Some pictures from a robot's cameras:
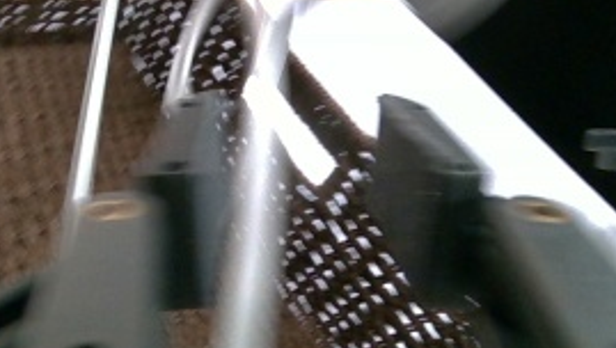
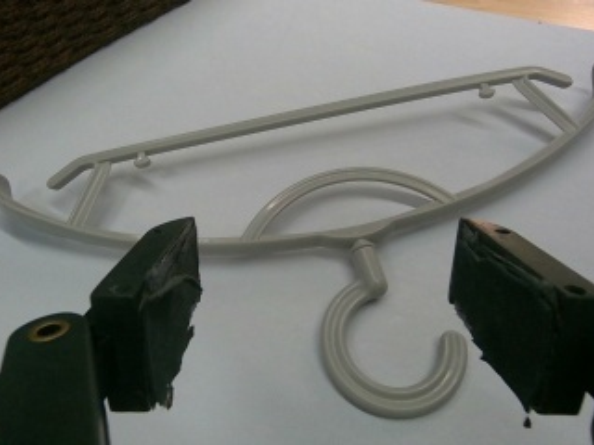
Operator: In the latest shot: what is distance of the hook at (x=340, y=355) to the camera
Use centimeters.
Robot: 18.4 cm
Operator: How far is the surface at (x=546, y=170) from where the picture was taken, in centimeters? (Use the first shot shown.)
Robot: 67.8 cm
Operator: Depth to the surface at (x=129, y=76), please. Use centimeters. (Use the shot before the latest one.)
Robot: 37.0 cm
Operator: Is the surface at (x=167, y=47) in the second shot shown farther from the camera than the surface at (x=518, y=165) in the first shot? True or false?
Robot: false
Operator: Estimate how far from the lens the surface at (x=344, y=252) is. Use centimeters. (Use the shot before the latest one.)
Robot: 28.5 cm
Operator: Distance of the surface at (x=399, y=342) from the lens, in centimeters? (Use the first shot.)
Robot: 27.3 cm
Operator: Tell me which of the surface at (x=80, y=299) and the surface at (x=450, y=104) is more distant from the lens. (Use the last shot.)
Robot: the surface at (x=450, y=104)
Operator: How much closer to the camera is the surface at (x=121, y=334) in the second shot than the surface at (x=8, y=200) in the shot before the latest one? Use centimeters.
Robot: 18.8 cm
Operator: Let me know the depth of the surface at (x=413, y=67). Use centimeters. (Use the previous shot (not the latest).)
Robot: 67.0 cm
